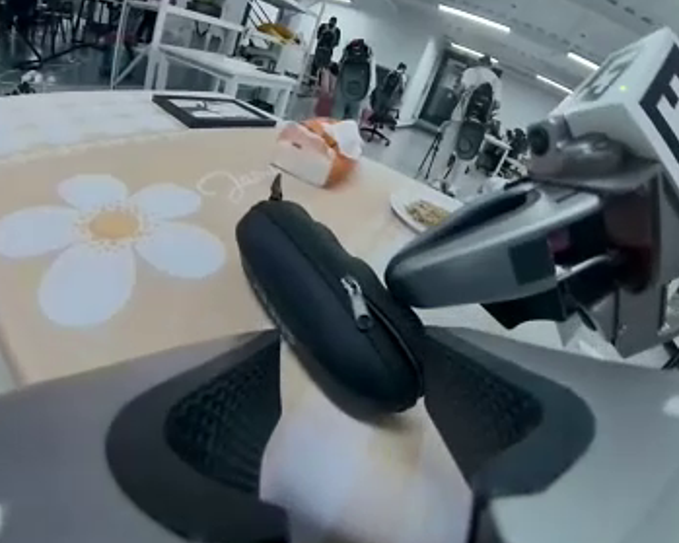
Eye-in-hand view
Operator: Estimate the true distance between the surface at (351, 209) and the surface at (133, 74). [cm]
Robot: I'd say 256.3 cm.
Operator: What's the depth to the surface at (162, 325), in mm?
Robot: Somewhere near 168 mm.
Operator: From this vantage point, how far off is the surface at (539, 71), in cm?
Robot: The camera is 364.0 cm from the surface at (539, 71).
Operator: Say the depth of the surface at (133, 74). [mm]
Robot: It's roughly 1698 mm from the lens.
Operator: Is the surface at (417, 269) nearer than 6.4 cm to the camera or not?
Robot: No.
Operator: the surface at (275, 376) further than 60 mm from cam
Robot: Yes.
